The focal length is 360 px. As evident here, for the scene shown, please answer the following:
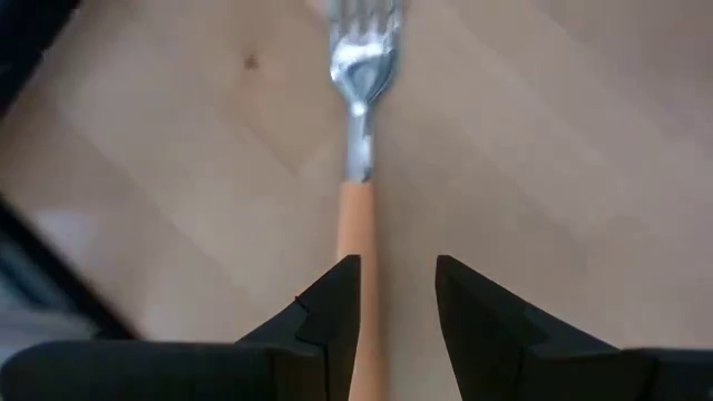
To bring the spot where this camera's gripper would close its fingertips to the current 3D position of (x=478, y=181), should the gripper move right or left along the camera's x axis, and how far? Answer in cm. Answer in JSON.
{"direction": "right", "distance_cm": 3.2}

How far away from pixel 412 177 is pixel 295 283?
0.061m

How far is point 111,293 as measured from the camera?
0.527ft

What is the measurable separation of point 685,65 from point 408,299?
118mm

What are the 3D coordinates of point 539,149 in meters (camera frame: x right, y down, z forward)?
(0.061, -0.019, 0.122)

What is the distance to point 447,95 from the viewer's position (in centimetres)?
12.8

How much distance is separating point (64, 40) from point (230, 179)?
0.345ft

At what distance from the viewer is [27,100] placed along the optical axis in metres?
0.167

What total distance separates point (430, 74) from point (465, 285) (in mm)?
83

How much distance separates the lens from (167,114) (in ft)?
0.499

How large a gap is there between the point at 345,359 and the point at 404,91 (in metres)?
0.095

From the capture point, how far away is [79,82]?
0.162 m

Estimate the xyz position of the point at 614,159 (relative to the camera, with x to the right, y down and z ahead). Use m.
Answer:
(0.084, -0.015, 0.118)

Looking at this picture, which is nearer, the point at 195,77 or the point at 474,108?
the point at 474,108

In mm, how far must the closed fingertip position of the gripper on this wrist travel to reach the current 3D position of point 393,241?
26

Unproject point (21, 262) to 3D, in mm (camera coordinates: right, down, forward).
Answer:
(-153, 26, 161)

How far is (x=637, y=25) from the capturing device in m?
0.115

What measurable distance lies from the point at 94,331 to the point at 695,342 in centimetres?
22.8

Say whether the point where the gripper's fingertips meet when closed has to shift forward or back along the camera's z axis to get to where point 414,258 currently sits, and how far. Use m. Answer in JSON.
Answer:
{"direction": "forward", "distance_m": 0.024}

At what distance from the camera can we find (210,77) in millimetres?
147

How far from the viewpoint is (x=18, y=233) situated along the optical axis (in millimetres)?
167

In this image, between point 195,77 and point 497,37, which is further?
point 195,77

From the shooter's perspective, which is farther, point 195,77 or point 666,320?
point 195,77

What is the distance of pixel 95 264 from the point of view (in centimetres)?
16.2

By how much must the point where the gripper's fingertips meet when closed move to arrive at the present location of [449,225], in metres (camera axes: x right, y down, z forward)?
(0.022, -0.011, 0.020)
